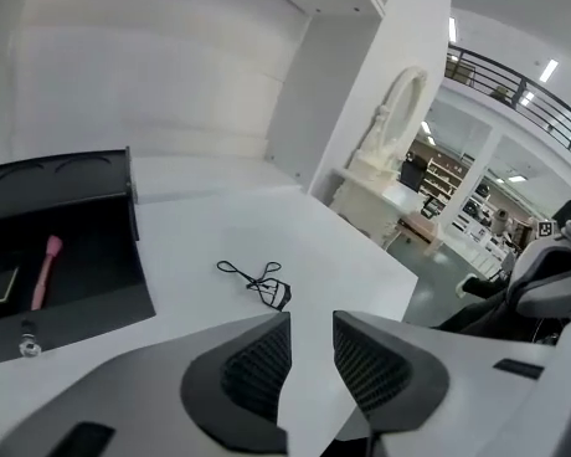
- farthest of pixel (415, 220) and pixel (307, 395): Pixel (415, 220)
- farthest of pixel (235, 255) and pixel (363, 275): Pixel (363, 275)
- farthest of pixel (401, 296) and pixel (193, 328): Pixel (401, 296)
- camera-to-pixel (448, 77) distance: 2.013 m
- estimated 3D distance, pixel (363, 275) to pixel (307, 395): 0.215 m
- distance pixel (193, 328) to pixel (401, 296): 0.319 m
